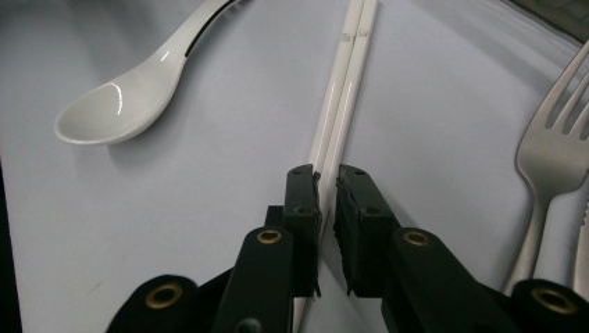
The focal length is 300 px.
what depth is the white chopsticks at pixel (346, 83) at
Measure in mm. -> 145 millimeters
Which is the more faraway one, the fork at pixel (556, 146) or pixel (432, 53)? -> Pixel (432, 53)
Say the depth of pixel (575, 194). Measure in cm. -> 10.9 centimeters
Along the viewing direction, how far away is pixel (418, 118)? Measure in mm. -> 132 millimeters
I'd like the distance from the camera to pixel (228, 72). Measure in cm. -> 16.1 centimeters
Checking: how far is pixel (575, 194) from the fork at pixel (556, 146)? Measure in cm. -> 1.9 centimeters
